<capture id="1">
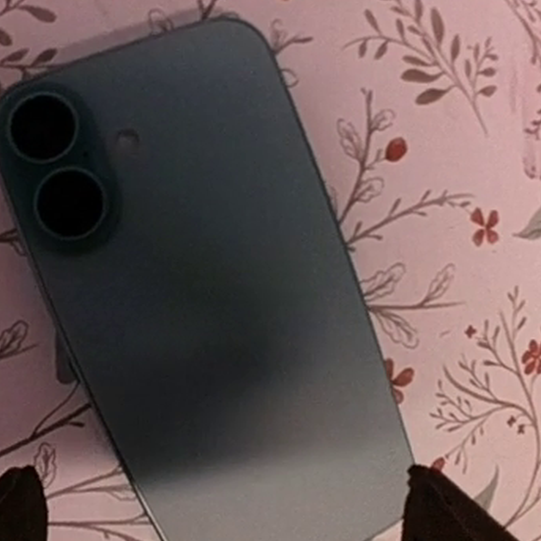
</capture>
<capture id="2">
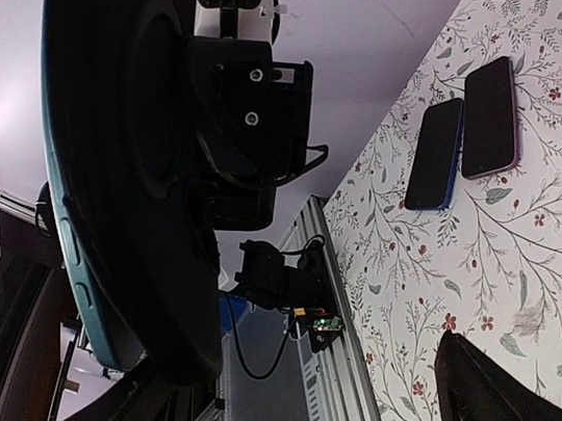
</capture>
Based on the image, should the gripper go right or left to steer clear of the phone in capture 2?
Left.
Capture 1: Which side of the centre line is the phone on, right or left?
Left.
